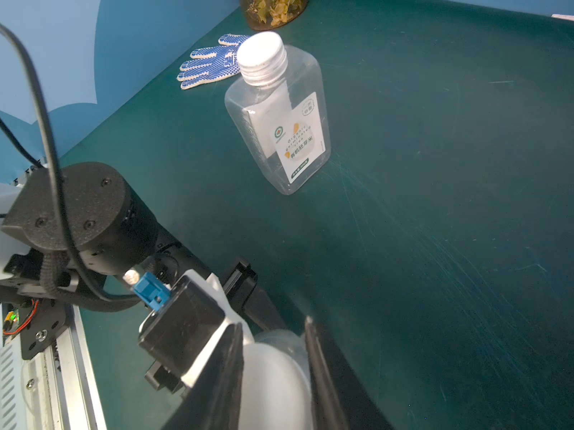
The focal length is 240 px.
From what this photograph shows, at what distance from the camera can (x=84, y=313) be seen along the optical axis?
1.034ft

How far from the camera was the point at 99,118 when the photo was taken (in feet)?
1.717

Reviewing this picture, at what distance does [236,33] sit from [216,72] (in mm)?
129

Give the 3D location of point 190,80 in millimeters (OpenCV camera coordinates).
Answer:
(-208, -269, 490)

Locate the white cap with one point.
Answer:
(274, 375)

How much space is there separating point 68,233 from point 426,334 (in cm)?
28.5

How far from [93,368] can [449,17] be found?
68.5cm

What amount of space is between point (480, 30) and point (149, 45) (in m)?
0.625

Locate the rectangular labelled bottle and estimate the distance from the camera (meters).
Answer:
[283, 122], 0.234 meters

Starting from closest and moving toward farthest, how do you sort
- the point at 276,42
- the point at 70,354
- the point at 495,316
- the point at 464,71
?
the point at 276,42 < the point at 495,316 < the point at 70,354 < the point at 464,71

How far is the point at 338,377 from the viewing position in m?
0.070

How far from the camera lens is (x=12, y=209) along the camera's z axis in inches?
5.54

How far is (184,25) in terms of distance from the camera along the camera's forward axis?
0.535 m

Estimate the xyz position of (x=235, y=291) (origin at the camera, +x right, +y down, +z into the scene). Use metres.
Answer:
(-0.045, 0.061, 0.208)

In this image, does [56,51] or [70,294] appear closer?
[70,294]

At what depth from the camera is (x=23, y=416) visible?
27.5cm

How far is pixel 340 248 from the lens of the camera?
0.278m

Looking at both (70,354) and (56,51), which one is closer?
(70,354)

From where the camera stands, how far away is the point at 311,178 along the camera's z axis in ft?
1.057
